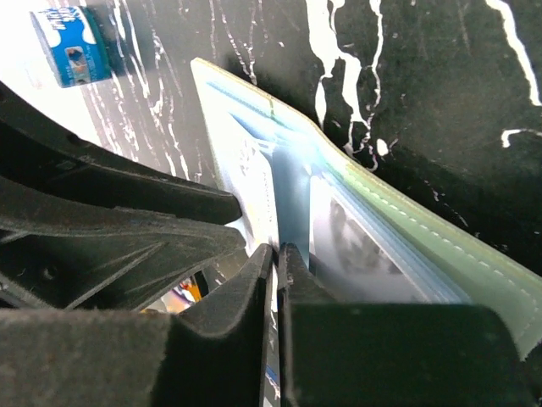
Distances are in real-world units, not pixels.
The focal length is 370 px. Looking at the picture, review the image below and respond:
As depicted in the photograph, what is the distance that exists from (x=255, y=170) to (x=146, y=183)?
0.056 meters

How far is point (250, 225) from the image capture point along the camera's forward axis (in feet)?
0.607

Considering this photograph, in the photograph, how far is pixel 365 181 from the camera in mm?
105

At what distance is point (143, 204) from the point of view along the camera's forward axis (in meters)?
0.181

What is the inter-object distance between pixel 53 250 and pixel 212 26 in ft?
0.371

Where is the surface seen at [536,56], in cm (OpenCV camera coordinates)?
(4.8, -2.7, 6.3)

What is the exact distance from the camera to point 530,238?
76 millimetres

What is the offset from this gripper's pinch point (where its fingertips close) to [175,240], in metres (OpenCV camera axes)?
(-0.043, -0.003, 0.012)

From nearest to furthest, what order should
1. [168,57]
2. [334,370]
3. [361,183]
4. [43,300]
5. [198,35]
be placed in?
[334,370] → [361,183] → [43,300] → [198,35] → [168,57]

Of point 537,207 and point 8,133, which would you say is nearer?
point 537,207

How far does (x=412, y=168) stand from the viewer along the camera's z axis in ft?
0.316

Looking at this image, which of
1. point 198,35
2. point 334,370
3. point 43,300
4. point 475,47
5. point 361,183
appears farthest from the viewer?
point 198,35

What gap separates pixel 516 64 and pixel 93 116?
1.983ft

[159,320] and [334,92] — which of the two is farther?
[334,92]

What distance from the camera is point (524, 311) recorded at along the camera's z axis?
0.246 ft

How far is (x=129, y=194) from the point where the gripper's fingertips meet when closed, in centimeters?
7.7

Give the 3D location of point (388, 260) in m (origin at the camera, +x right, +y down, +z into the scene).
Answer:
(0.033, 0.016, 0.102)

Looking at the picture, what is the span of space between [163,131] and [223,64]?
0.133 metres

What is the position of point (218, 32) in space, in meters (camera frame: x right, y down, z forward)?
(-0.022, -0.072, 0.157)

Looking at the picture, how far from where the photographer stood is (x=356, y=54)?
98 mm

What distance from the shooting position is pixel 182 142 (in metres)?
0.253

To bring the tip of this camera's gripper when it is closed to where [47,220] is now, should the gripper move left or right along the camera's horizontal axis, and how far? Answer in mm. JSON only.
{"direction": "left", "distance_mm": 80}

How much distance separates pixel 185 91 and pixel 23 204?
110 millimetres

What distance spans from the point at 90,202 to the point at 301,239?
4.03 inches

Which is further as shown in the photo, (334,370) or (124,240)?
(124,240)

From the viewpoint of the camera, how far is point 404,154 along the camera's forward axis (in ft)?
0.318

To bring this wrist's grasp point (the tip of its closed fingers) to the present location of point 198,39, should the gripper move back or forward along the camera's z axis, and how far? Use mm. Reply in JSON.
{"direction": "forward", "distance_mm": 25}
